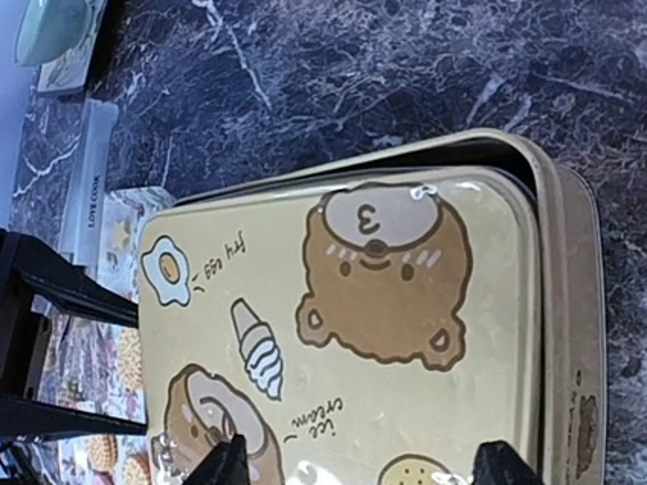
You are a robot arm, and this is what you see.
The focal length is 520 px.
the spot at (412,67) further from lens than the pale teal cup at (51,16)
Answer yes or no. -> No
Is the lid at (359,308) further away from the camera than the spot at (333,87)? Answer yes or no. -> No
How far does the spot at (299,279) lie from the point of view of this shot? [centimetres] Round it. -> 16 centimetres
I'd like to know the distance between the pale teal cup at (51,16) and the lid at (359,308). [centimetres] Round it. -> 46 centimetres
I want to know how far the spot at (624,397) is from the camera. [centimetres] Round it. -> 15 centimetres
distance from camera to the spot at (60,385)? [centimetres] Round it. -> 48 centimetres
